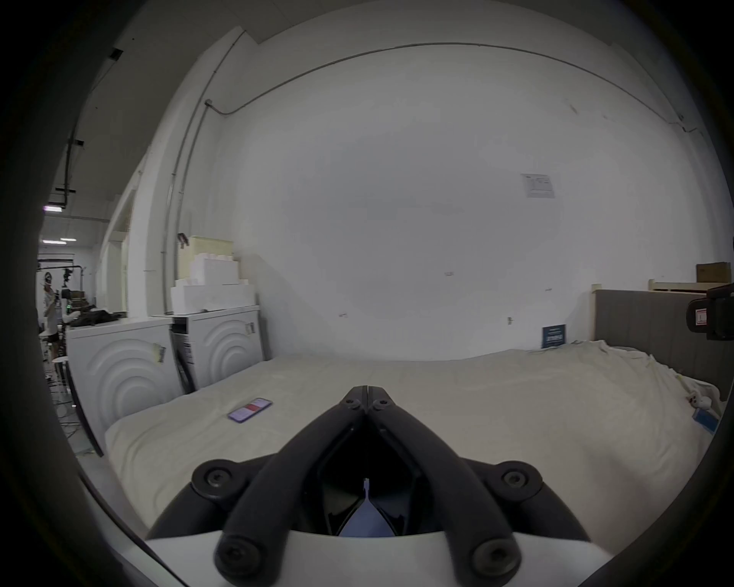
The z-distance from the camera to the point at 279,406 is 0.67 metres.
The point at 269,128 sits 1.46 metres from the camera.
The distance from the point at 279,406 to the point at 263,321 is 0.98 metres.
